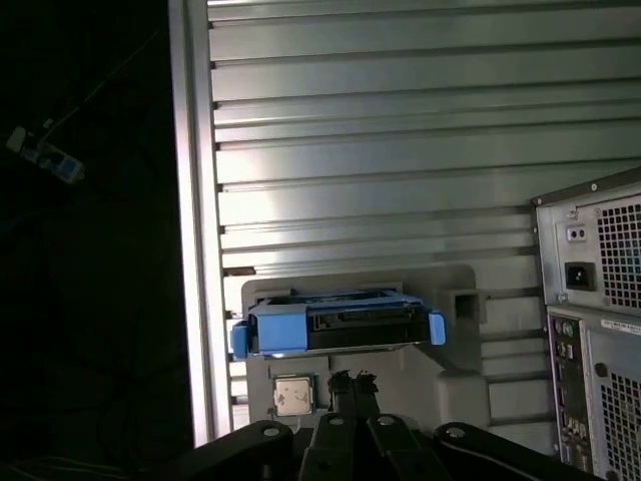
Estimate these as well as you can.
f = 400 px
In this image, which is closer: the spot at [498, 391] or the spot at [98, 402]? Answer: the spot at [498, 391]
For this photo, is the spot at [172, 322] or the spot at [332, 286] closer to the camera? Answer: the spot at [332, 286]
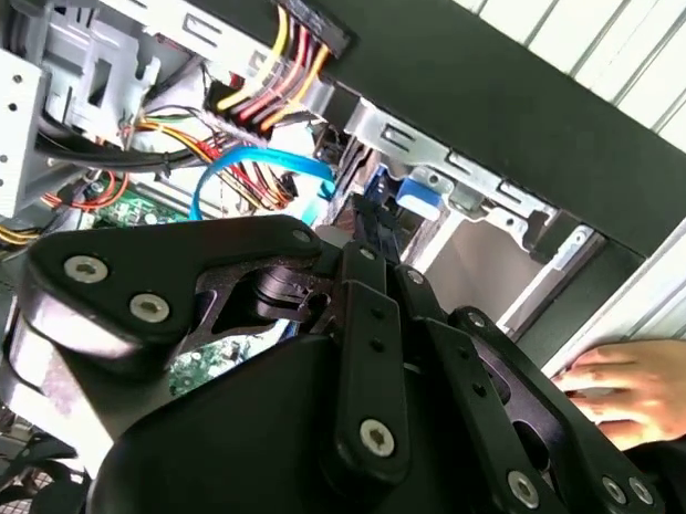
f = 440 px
In this image, which is closer: the spot at [396, 415] or the spot at [634, 191]? Answer: the spot at [396, 415]
For this photo, is the spot at [391, 448] or the spot at [310, 143] closer to the camera? Answer: the spot at [391, 448]
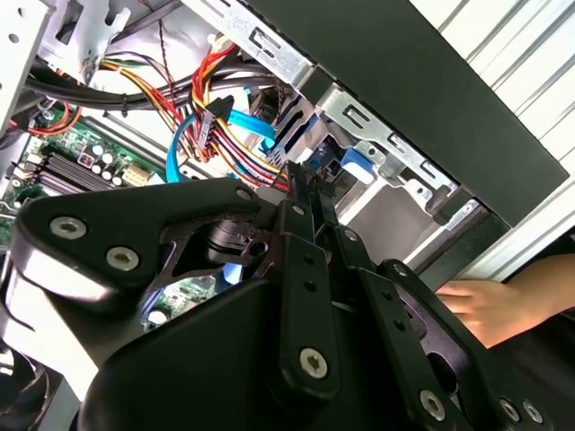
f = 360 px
In this image, which is closer: the spot at [158, 241] or the spot at [399, 162]? Answer: the spot at [158, 241]
For this photo, is the spot at [123, 97] or the spot at [262, 287] closer to the camera? Answer: the spot at [262, 287]
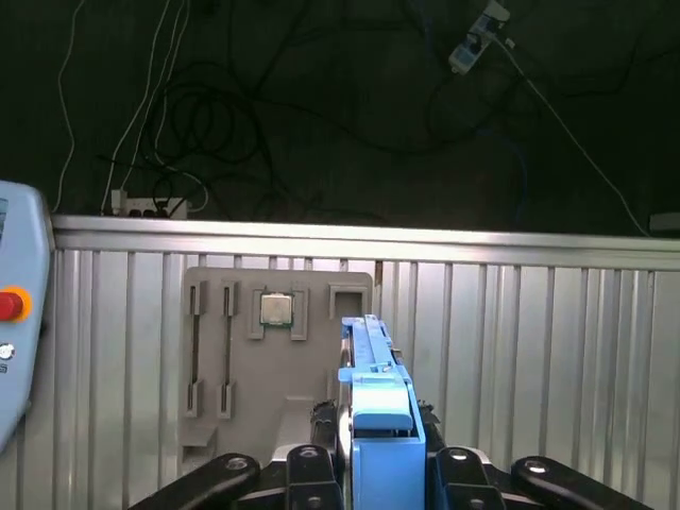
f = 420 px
In this image, which is closer: the spot at [389, 22] or the spot at [89, 306]? Answer: the spot at [89, 306]
For this photo, is the spot at [381, 432] or the spot at [31, 141] closer to the camera? Answer: the spot at [381, 432]
